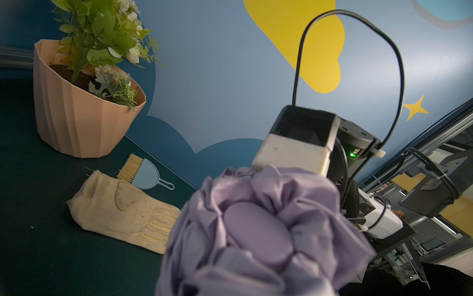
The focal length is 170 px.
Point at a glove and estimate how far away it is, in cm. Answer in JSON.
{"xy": [115, 205], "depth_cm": 38.0}
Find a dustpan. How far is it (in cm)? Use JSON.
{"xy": [146, 176], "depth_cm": 49.3}
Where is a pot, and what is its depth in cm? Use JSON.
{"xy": [76, 123], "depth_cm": 33.7}
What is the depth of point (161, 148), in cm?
61.8
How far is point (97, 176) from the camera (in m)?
0.387
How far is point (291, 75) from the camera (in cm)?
49.0
